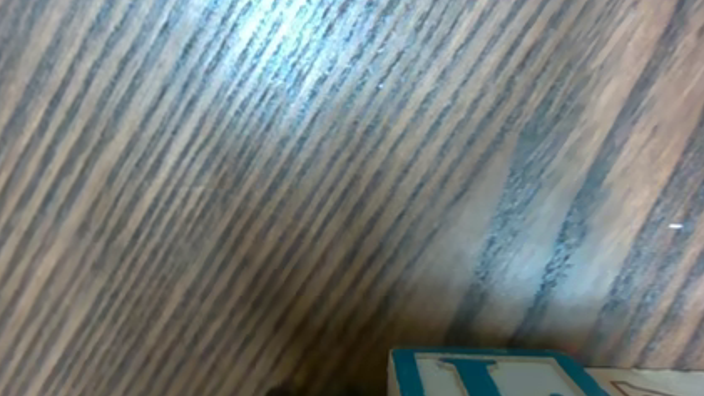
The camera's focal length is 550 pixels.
sensor-to-point at [260, 274] distance: 9.3 cm
the point at [9, 345] to the point at [146, 24] straight line: 6.4 cm
3D dist the point at [260, 274] to the point at [15, 94]: 5.3 cm
the point at [574, 391] camera depth: 7.8 cm
the point at [281, 338] camera range: 9.4 cm
